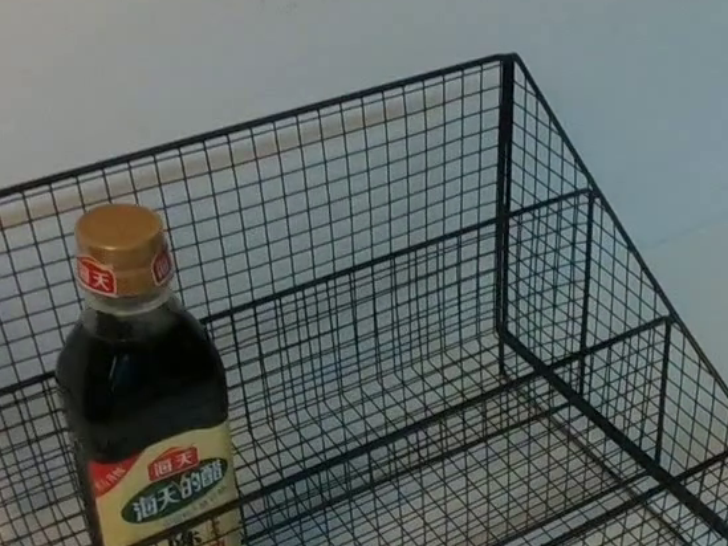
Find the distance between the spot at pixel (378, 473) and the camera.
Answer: It's about 75.8 cm away.
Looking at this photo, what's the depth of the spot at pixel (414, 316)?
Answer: 81.9 cm or so.
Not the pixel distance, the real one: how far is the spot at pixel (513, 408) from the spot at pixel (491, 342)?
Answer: Best guess: 7.2 cm.
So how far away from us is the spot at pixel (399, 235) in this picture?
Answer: The depth is 78.1 cm.
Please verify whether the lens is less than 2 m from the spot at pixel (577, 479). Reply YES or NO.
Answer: YES
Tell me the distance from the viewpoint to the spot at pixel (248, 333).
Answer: 75.5 cm.
